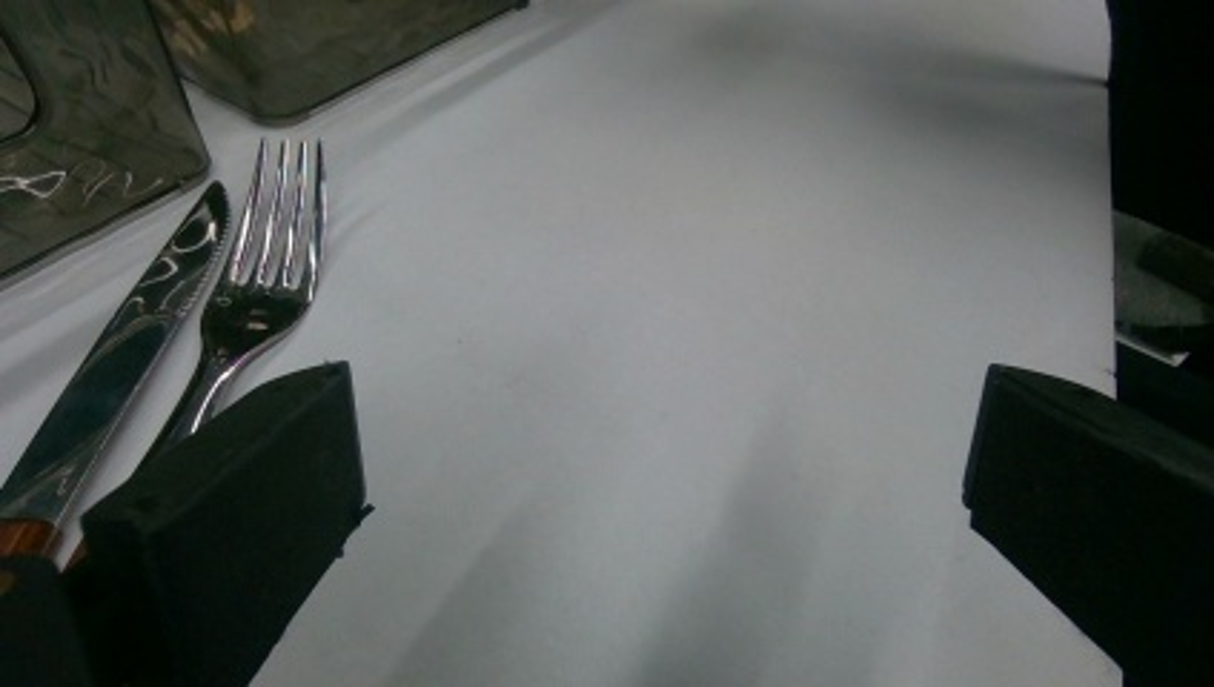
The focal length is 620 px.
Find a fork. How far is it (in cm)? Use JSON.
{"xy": [264, 293], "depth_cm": 15.9}
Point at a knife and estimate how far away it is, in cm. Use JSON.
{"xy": [38, 490], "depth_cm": 11.7}
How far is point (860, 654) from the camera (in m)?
0.126
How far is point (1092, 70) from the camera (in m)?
0.342
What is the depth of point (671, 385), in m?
0.163
